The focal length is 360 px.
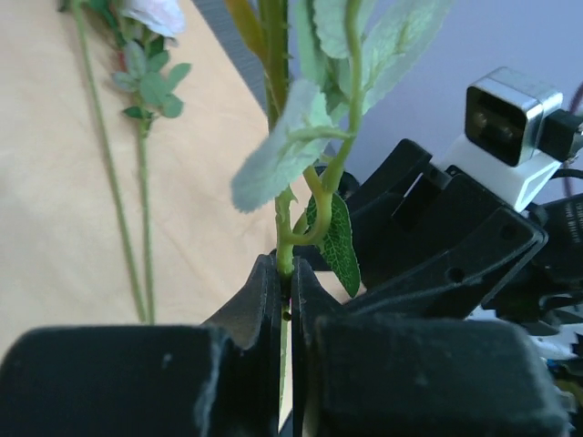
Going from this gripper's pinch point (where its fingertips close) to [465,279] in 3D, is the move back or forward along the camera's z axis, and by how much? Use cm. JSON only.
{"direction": "forward", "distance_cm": 2.7}

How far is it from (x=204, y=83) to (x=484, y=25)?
1.394 feet

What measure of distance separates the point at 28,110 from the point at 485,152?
0.395m

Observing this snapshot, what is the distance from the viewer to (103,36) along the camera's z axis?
411mm

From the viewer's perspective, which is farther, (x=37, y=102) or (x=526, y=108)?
(x=37, y=102)

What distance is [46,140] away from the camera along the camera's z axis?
344 millimetres

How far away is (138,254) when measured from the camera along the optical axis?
0.382 meters

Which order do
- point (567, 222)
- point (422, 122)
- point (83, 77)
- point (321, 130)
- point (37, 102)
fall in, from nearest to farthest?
point (321, 130) → point (567, 222) → point (37, 102) → point (83, 77) → point (422, 122)

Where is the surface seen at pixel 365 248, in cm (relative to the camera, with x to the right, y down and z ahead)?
(5.1, 2.0, 25.0)

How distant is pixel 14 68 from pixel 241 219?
0.955 feet

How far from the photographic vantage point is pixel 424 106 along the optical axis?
2.062ft

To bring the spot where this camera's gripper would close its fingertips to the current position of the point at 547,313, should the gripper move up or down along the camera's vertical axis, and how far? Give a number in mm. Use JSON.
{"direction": "down", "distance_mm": 56}

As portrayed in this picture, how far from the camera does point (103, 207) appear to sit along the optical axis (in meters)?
0.367

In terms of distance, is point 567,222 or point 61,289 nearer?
point 567,222

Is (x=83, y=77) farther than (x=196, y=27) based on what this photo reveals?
No

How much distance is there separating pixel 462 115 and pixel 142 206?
53.0 cm

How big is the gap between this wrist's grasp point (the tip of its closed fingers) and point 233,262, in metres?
0.332

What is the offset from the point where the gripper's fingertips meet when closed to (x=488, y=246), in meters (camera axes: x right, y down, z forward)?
(0.102, -0.005, 0.029)

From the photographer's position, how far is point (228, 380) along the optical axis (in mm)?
42

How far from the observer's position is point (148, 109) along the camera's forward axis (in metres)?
0.424

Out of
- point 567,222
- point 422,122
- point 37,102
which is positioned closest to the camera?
point 567,222

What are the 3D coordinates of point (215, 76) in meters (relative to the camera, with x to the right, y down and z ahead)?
(-0.114, -0.214, 0.527)

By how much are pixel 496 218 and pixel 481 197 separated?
2.3cm

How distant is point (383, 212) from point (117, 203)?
28.5cm

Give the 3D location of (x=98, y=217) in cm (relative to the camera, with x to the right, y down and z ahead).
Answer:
(-19.7, -0.3, 36.2)

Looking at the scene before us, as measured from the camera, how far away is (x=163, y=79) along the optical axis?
420 millimetres

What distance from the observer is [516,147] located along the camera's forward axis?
19.0 cm
